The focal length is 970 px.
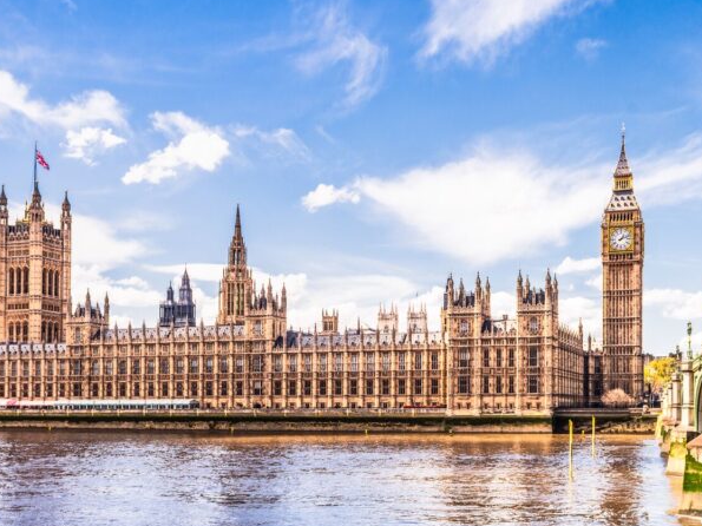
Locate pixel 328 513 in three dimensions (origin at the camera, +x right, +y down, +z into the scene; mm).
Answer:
(-1001, 11209, 43044)

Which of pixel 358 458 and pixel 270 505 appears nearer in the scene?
pixel 270 505

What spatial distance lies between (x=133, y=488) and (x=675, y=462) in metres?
31.6

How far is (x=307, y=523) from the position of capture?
132 ft

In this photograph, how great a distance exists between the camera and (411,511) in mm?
43545

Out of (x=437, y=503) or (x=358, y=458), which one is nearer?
(x=437, y=503)

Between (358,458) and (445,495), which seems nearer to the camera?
(445,495)

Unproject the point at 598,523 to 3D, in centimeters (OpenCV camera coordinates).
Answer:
(1006, 1056, 3858)

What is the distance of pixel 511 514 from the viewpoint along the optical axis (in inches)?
1644

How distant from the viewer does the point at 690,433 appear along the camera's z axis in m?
50.6

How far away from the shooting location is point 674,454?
5779cm

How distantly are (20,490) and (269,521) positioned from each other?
20.2 m

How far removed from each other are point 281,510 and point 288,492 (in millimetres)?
7256

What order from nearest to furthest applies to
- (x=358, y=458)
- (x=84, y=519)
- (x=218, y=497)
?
(x=84, y=519), (x=218, y=497), (x=358, y=458)

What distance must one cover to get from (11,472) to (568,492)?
1479 inches

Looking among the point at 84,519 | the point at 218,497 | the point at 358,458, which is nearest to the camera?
the point at 84,519

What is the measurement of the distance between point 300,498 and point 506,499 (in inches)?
410

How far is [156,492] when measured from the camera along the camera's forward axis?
173ft

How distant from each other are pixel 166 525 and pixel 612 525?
18.2 meters

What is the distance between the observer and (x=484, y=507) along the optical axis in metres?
44.4

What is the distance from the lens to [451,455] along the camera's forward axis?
7895cm

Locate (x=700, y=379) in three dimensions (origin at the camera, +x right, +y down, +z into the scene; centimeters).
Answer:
(1797, 597, 4897)

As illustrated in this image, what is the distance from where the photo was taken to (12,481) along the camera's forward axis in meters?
59.0
